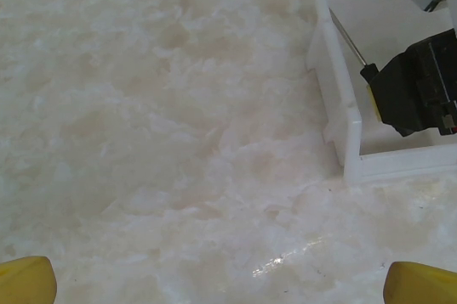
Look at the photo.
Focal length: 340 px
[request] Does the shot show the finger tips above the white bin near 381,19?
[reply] No.
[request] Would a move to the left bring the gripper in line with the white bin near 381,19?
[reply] No.
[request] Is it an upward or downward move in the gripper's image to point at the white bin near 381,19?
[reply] up
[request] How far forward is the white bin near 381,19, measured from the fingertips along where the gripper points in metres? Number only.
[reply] 0.312
